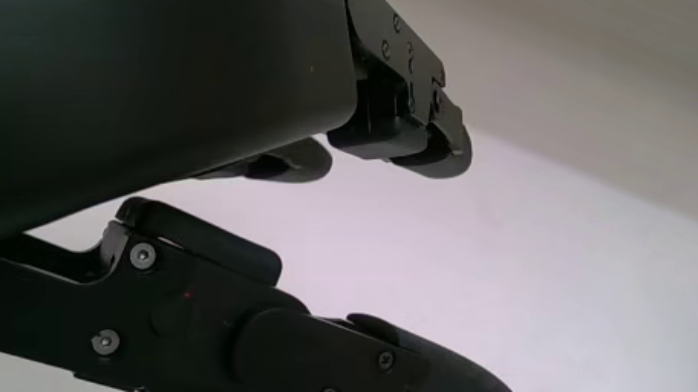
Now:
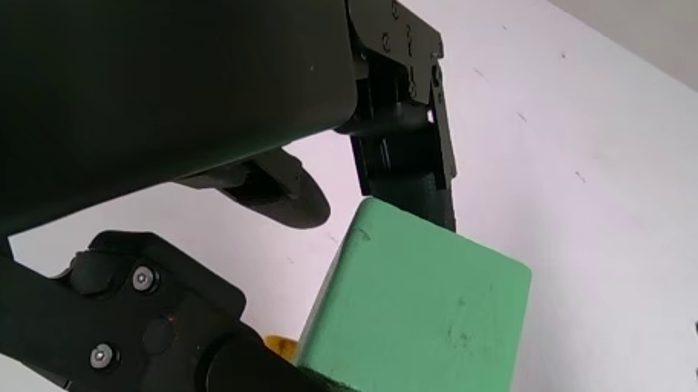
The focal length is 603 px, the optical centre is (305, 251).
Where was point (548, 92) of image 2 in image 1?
[679, 224]
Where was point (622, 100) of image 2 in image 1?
out of view
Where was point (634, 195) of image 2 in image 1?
out of view
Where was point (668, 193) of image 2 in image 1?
out of view
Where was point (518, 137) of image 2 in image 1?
[675, 263]
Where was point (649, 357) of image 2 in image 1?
out of view
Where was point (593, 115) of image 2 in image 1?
out of view
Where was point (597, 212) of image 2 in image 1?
out of view
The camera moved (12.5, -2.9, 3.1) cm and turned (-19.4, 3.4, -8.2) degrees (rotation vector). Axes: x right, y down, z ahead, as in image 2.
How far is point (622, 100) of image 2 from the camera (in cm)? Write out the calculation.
Match in image 1: out of view, so can't triangulate
Depth by eye ≈ 58.1 cm
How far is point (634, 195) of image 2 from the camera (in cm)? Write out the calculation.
Match in image 1: out of view, so can't triangulate
Depth by eye ≈ 51.5 cm
